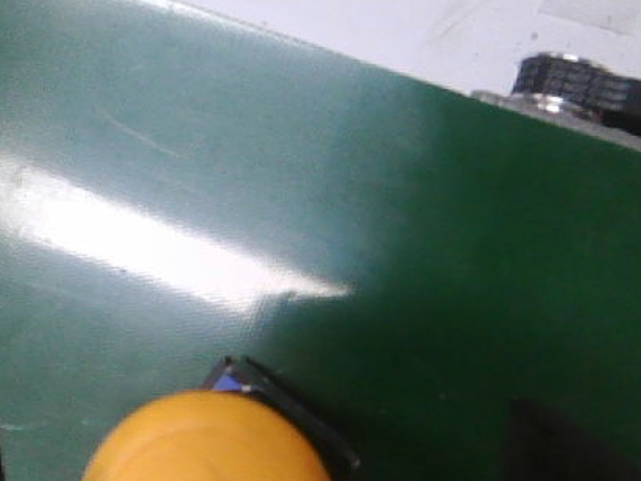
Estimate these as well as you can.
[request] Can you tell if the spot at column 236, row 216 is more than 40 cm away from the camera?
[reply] no
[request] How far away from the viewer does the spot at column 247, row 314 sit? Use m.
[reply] The camera is 0.183 m from the spot at column 247, row 314.
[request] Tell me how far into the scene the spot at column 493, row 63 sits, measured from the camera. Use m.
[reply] I'd estimate 0.262 m.
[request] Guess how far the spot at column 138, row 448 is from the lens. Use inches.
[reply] Depth: 4.6 in.
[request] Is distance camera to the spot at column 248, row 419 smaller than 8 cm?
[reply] no
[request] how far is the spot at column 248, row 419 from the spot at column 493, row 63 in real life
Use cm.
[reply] That's roughly 17.7 cm.
